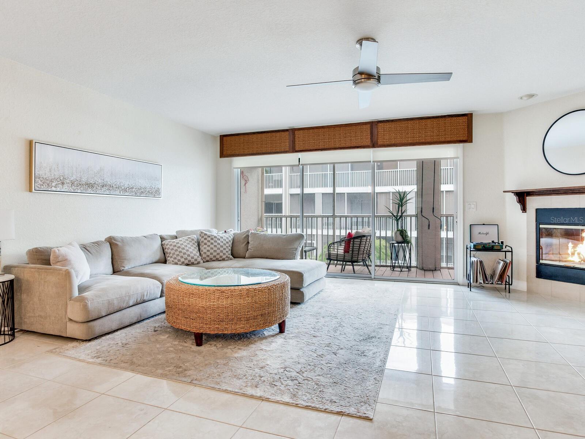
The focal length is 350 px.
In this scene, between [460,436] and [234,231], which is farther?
[234,231]

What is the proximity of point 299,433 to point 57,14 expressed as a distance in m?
3.13

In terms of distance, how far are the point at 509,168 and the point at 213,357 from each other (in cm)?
461

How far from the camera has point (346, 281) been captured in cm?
543

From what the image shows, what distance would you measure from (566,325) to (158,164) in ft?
16.9

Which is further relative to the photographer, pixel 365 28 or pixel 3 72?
pixel 3 72

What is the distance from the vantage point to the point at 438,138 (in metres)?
5.10

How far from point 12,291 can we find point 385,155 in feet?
15.9

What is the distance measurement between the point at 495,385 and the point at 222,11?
10.0ft

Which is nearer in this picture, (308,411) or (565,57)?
(308,411)

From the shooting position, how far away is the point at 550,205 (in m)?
4.49

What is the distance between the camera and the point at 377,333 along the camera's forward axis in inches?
122

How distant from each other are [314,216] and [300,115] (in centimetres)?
185

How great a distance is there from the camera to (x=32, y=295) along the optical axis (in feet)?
9.79

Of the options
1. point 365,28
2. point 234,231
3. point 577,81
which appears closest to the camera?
point 365,28

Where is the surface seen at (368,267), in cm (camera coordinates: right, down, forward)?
(125, 80, 578)

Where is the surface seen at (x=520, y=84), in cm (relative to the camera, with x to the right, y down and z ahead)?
(250, -148, 385)

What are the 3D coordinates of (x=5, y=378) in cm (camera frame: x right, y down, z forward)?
(-184, 102, 225)

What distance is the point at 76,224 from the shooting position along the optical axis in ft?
12.7

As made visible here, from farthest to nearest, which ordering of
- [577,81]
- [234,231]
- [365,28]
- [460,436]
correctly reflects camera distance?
[234,231]
[577,81]
[365,28]
[460,436]

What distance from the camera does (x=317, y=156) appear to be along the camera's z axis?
5848 millimetres

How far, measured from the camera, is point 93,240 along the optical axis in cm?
406

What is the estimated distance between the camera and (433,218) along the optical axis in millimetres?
5543
